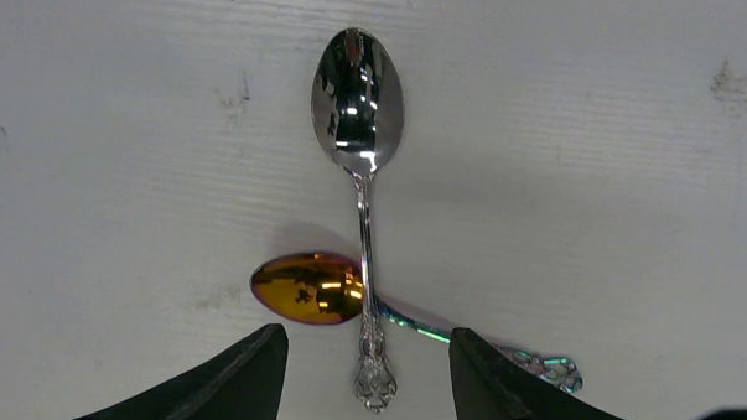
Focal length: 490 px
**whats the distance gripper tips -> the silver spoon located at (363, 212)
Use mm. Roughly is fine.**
70 mm

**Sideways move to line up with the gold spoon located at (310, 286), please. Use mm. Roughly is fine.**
25 mm left

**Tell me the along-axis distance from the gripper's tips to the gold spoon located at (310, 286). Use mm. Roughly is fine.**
40 mm

